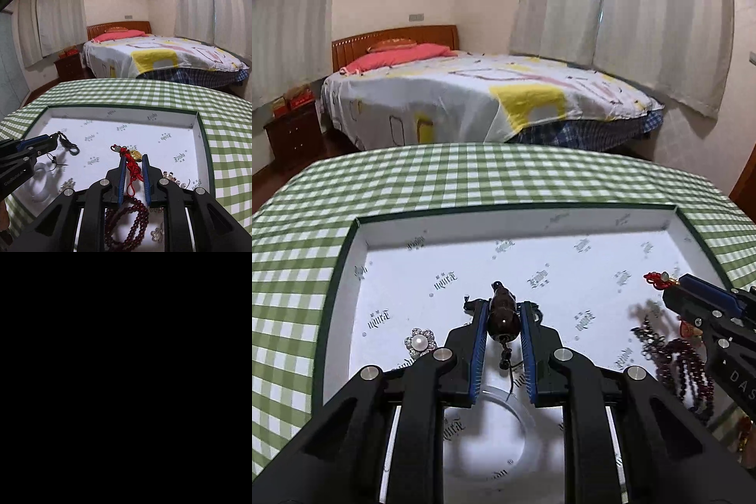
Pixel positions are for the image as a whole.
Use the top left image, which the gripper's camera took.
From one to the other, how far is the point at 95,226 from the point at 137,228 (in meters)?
0.09

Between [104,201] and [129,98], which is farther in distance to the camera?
[129,98]

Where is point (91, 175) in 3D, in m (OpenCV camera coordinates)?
(-0.049, 0.068, 0.150)

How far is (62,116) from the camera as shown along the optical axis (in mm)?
254

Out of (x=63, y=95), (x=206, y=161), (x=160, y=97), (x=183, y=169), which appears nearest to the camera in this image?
(x=206, y=161)

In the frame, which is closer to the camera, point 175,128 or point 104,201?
point 104,201

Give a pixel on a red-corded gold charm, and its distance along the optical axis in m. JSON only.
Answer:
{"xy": [136, 155], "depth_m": 0.126}

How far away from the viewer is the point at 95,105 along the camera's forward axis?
21.4 centimetres

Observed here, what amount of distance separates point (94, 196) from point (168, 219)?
0.04 metres

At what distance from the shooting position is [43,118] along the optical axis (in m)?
0.24

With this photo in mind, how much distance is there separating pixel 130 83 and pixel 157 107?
0.733 ft

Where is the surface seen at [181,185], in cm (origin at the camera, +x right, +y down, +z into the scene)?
(6.8, 7.4, 12.3)

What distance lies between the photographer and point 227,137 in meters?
0.16

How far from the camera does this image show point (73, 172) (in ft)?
0.51

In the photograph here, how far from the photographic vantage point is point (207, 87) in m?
0.63

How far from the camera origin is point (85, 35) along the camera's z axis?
1617mm

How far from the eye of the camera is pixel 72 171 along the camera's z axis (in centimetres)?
15.6

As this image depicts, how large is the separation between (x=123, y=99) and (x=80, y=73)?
6.443 ft
